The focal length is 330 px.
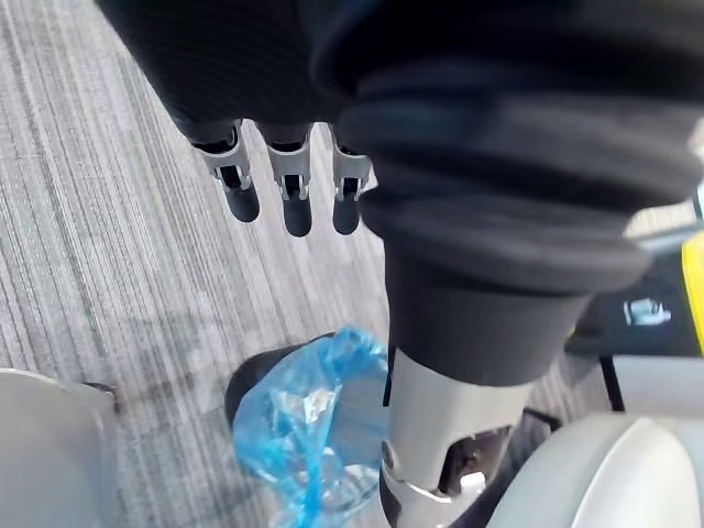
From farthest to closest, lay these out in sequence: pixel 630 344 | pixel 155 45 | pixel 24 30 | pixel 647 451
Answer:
pixel 630 344, pixel 647 451, pixel 24 30, pixel 155 45

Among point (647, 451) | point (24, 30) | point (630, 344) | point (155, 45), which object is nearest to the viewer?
point (155, 45)

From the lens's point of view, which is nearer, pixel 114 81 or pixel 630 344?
pixel 114 81

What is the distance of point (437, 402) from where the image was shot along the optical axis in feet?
0.24

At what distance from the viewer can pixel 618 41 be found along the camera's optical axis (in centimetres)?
3.8

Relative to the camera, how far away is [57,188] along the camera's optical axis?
0.45 m

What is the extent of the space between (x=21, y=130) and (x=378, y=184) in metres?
0.60

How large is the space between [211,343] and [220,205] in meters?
0.23

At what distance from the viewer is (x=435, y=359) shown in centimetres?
6.9

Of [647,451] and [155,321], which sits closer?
[155,321]

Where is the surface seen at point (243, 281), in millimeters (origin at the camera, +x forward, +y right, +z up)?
(572, -202, -13)

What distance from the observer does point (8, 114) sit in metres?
0.42

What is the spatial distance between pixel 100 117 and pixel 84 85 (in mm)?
48

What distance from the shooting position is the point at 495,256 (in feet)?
0.18

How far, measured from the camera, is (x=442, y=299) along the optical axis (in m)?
0.06

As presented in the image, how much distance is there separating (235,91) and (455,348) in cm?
7.3

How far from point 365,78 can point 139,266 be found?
0.55 meters

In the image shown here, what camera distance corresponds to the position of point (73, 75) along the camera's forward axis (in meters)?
0.47

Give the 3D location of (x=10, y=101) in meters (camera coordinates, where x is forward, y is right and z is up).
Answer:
(0.428, -0.458, 0.224)

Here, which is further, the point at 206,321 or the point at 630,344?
the point at 630,344

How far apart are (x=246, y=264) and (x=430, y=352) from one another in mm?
554

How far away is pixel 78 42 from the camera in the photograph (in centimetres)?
47.8

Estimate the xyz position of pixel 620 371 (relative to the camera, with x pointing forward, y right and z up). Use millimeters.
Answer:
(1424, 1106, -416)
